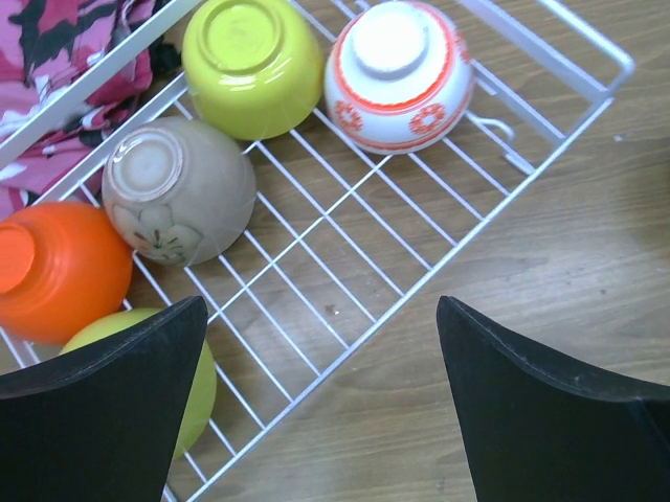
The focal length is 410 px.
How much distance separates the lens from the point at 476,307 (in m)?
0.321

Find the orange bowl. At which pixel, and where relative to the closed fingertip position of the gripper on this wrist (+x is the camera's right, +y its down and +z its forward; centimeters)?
(58,267), offset (-18.0, -1.1, 12.2)

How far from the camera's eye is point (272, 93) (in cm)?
29.2

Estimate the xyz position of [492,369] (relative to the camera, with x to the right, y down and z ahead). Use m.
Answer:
(0.037, 0.027, 0.098)

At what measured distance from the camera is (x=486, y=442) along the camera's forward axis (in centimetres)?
10.3

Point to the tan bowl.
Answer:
[177,188]

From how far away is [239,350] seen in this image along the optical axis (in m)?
0.335

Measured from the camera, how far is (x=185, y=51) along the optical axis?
0.291 meters

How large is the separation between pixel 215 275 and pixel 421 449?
21.6 cm

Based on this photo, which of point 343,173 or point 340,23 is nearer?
point 343,173

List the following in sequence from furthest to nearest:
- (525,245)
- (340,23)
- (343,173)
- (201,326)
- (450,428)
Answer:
(340,23) → (343,173) → (525,245) → (450,428) → (201,326)

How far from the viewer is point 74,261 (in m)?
0.276

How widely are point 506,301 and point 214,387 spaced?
0.227 m

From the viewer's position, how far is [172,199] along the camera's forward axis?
0.854 feet

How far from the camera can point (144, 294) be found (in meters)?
0.356

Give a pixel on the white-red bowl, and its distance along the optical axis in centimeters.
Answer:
(398, 78), 26.4 centimeters

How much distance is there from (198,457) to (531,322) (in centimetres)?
28.0

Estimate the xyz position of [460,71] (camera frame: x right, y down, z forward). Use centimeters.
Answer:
(8.3, -12.5, 27.5)

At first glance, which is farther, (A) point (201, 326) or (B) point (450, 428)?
(B) point (450, 428)

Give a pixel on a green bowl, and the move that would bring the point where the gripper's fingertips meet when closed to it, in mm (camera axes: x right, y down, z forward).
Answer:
(251,64), offset (-52, -149, 128)

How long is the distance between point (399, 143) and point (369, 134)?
0.075 feet

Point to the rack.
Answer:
[503,197]
